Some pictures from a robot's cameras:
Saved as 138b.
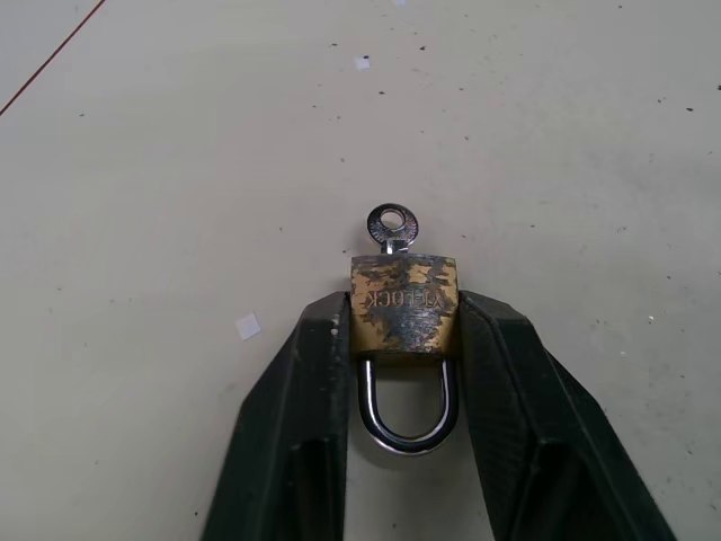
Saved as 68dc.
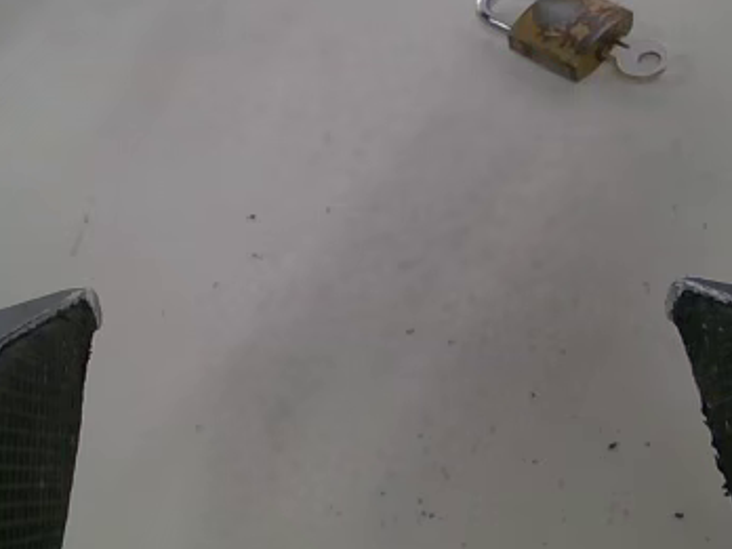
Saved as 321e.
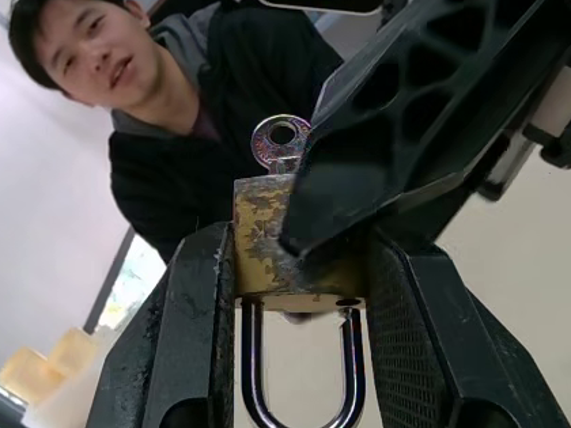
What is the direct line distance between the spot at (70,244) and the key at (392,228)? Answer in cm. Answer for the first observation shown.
8.5 centimetres.

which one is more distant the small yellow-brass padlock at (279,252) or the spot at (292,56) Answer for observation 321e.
The spot at (292,56).

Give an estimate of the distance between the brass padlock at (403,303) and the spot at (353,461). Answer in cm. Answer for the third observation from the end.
3.5 centimetres.

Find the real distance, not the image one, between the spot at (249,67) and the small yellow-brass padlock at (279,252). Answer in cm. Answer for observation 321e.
81.8 centimetres.

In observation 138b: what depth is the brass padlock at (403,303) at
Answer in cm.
9.0 centimetres.

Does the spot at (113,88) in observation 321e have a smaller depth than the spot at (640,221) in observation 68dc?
No.

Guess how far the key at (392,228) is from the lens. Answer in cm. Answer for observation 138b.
10.2 centimetres.

